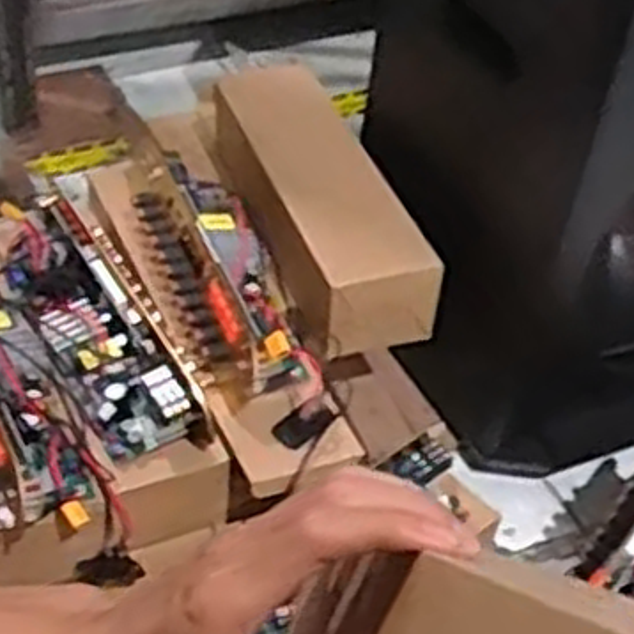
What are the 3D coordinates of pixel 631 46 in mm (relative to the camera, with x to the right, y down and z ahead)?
(194, -165, 772)

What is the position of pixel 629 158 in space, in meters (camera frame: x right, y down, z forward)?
(0.215, -0.107, 0.846)

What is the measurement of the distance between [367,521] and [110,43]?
1.14 metres

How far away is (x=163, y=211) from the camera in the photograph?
0.95 m

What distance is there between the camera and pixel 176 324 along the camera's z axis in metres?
0.89

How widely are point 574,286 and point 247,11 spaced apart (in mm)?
687

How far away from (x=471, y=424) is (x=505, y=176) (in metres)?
0.21

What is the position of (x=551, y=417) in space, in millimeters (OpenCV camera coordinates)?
(199, 87, 1006)

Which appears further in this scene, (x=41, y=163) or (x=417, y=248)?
(x=41, y=163)

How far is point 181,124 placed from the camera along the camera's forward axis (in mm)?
1127

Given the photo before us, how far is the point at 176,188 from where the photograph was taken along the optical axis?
3.123 feet

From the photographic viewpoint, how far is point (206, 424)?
0.80m

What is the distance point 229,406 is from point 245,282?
117mm

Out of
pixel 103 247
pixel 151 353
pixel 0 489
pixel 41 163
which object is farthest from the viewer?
pixel 41 163

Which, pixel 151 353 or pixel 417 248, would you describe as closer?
pixel 151 353

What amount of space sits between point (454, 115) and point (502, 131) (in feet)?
0.23

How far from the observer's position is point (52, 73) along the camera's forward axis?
1.39 meters

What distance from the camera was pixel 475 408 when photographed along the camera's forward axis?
0.97m

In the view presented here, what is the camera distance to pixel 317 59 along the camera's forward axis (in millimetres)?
1490

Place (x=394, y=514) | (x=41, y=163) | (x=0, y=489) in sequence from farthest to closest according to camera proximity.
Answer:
1. (x=41, y=163)
2. (x=0, y=489)
3. (x=394, y=514)

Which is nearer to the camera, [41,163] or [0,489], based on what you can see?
[0,489]

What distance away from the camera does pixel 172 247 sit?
3.065ft

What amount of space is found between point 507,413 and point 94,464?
37.4 cm
